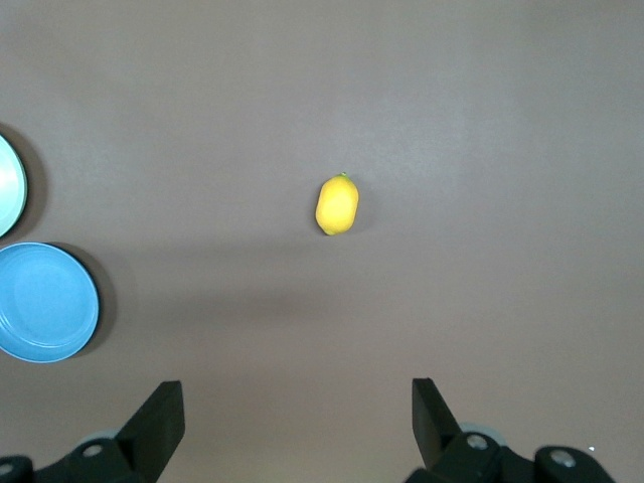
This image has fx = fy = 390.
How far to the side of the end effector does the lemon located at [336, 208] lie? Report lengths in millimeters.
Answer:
Right by 32 mm
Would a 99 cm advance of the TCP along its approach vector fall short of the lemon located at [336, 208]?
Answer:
No
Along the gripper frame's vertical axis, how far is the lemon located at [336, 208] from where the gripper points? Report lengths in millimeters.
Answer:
Up by 63 mm
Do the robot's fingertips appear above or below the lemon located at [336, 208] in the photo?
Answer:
Below
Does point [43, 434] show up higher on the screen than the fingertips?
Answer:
No
